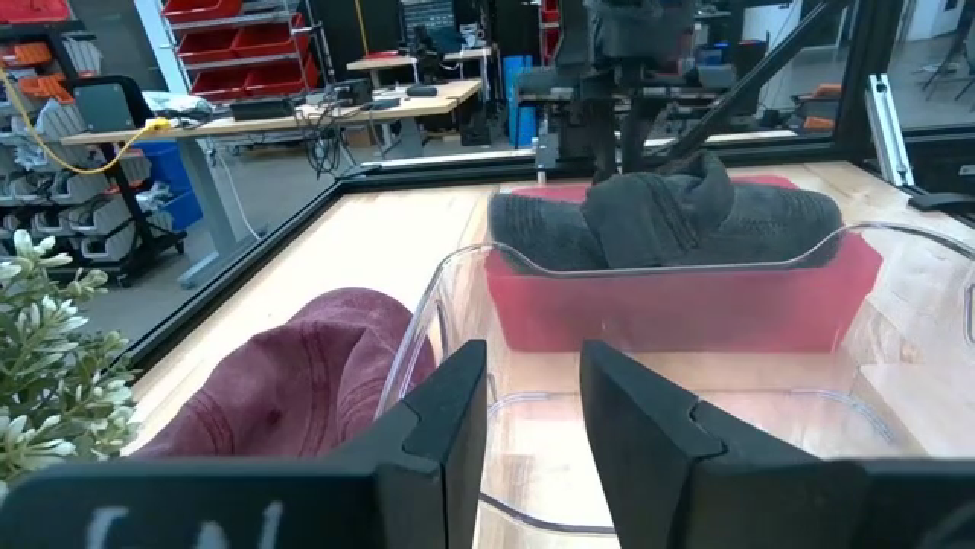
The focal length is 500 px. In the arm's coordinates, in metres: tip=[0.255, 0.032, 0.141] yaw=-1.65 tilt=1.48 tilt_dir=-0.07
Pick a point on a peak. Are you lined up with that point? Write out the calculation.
Peak: at (669, 206)
Where the gripper would land if lowered vertically: below the image
Gap right in the image ≈ 0.102 m
Gap up in the image ≈ 0.225 m
Image right, in the arm's axes = (cos(yaw), sin(yaw)) = (cos(-1.65), sin(-1.65)) = (-0.079, -0.997)
Image up, in the arm's axes = (-sin(yaw), cos(yaw)) = (0.997, -0.079)
Move = gap right · image right + gap up · image up = 0.102 · (-0.079, -0.997) + 0.225 · (0.997, -0.079) = (0.216, -0.119) m
New position = tip + move = (0.255, 0.032) + (0.216, -0.119) = (0.471, -0.087) m
Distance to move = √(0.216² + (-0.119)²) = 0.247 m
Lined up (within 0.02 m)? 0.247 ≥ 0.02, so no
